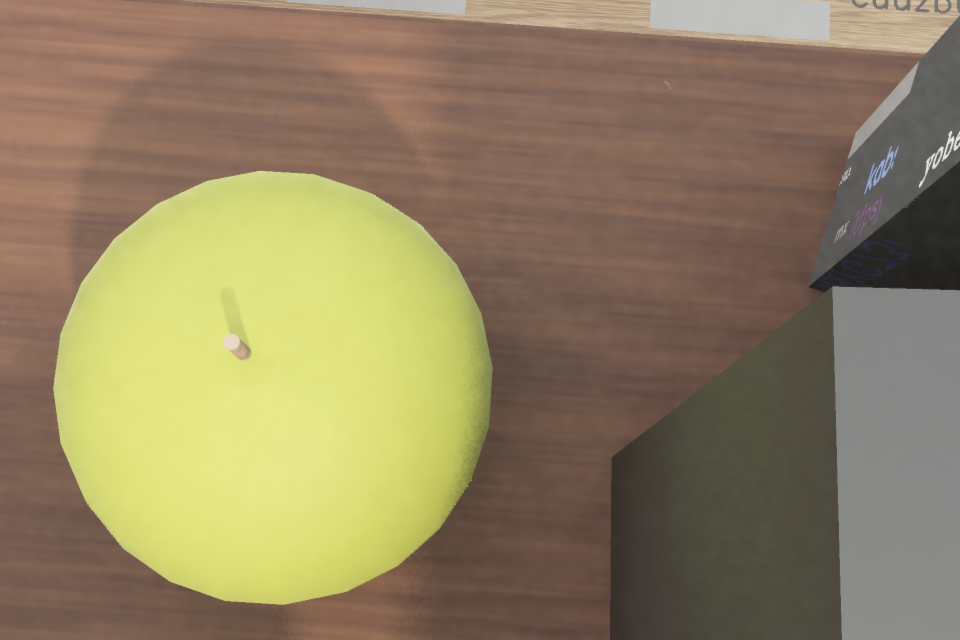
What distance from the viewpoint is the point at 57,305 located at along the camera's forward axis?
0.276 meters

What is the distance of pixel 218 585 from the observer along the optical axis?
0.213 m

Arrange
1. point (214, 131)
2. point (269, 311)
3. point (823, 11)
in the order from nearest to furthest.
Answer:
point (269, 311) < point (214, 131) < point (823, 11)

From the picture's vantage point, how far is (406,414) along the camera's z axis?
0.205 metres

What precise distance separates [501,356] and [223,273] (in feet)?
0.287

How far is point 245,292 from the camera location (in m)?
0.201

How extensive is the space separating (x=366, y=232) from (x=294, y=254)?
15 millimetres

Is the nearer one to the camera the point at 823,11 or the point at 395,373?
the point at 395,373

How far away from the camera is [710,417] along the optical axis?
0.156 m

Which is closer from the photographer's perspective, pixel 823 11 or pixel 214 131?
pixel 214 131

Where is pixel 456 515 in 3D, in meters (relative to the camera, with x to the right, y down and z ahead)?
(-0.005, 0.043, 0.268)

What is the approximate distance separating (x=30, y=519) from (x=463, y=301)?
0.115 meters

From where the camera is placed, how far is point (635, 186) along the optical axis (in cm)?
28.3

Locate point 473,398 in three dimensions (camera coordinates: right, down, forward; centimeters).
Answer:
(-0.1, 1.4, 21.9)

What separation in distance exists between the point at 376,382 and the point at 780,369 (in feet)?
0.308

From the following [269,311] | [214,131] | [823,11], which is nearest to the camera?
[269,311]

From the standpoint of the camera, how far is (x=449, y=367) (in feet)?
0.696

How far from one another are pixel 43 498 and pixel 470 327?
11.1 cm

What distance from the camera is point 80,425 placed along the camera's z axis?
0.208m

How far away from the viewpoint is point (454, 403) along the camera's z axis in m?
0.213

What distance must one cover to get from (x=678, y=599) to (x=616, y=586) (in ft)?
0.257

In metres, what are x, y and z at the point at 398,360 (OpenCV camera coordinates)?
(-0.014, 0.007, 0.205)
